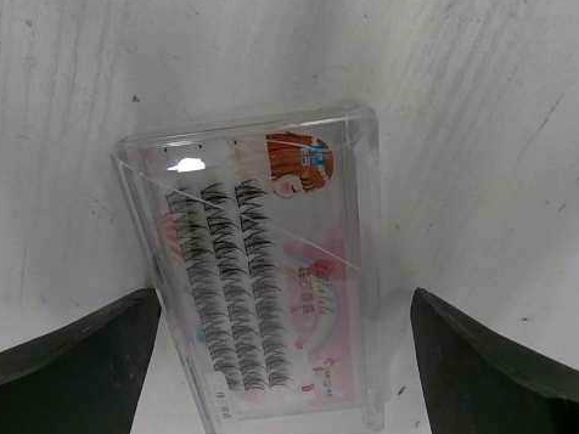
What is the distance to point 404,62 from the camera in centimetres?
11.3

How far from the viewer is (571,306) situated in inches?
6.01

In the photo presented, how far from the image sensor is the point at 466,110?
119mm

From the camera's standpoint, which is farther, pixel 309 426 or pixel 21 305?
pixel 309 426

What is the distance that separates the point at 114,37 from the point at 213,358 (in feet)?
0.335

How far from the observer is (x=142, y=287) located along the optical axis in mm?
144

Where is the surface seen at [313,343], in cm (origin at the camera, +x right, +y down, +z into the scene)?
(0.8, 4.2, 15.7)

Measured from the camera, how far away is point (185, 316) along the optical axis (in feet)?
0.492

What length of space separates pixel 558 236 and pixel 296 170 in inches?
3.20

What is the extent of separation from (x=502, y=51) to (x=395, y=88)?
0.085ft

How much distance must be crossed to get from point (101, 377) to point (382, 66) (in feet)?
0.317

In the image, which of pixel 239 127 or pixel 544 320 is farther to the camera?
pixel 544 320

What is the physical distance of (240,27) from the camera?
0.109 m

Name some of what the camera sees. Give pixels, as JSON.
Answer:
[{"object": "clear lash case", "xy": [268, 287]}]

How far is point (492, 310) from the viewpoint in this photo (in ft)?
0.500

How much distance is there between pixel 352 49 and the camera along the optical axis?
0.366 ft

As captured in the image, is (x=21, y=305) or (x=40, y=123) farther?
(x=21, y=305)

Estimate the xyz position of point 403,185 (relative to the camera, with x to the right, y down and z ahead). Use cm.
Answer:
(3.1, -0.8, 12.9)
